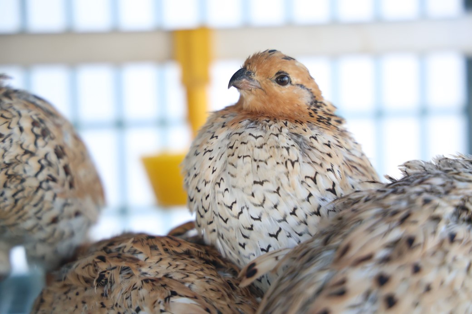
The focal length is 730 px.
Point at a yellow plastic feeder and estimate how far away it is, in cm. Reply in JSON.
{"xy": [197, 114], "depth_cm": 56.2}
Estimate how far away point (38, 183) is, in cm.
42.8
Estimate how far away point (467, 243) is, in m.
0.303
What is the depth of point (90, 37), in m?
0.544
